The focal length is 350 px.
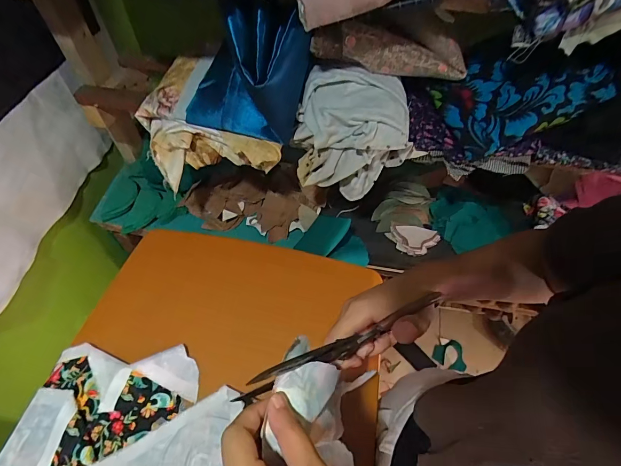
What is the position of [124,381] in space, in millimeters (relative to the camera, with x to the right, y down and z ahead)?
(-264, 211, 500)

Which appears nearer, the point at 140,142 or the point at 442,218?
the point at 442,218

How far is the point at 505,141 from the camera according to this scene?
1.725 feet

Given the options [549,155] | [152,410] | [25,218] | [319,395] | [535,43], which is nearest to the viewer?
[319,395]

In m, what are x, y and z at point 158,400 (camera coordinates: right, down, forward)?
(-0.217, 0.238, 0.501)

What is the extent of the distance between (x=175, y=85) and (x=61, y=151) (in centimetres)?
37.5

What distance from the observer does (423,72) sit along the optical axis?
0.568 metres

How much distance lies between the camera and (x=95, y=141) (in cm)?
86.9

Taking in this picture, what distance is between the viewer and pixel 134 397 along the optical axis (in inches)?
19.71

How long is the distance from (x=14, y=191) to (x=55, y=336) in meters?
0.363

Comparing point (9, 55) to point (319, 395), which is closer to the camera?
point (319, 395)

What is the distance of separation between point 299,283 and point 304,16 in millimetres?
451

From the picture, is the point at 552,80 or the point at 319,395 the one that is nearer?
the point at 319,395

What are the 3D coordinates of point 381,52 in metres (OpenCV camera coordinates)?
(0.109, -0.278, 0.541)

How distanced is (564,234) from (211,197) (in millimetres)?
678

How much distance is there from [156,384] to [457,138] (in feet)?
1.922

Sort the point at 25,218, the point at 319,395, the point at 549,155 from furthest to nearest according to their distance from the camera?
the point at 25,218 > the point at 549,155 > the point at 319,395

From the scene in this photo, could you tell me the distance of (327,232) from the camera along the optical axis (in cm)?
76.3

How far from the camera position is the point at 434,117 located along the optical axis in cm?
59.0

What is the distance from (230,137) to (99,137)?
49.1 centimetres

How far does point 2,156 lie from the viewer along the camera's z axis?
64.0 cm

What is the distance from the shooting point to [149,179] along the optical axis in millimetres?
870

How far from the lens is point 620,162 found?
55.7 centimetres
